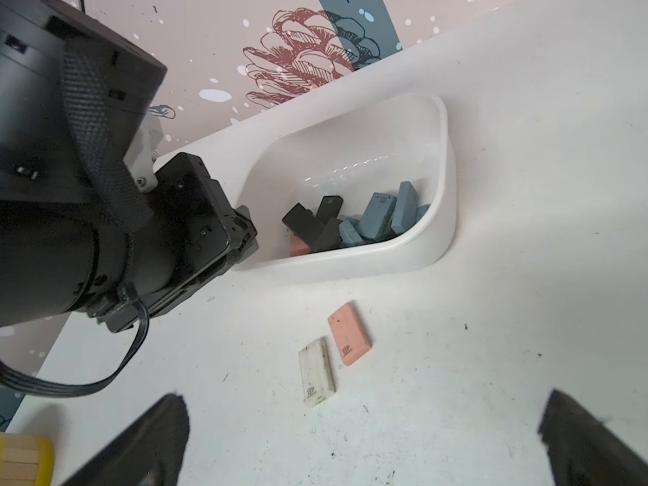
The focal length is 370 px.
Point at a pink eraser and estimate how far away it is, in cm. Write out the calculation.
Location: (349, 332)
Edges: (338, 308), (359, 358)
Span in the image = sqrt((359 - 338)**2 + (358 - 308)**2) = 54 px
True span ~ 4.5 cm
Distance from the camera = focal length * true span / span in the image = 370 * 4.5 / 54 = 30.8 cm
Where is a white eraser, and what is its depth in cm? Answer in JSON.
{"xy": [318, 371], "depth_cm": 30.8}
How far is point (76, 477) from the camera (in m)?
0.067
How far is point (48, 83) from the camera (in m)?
0.119
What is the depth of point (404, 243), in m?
0.266
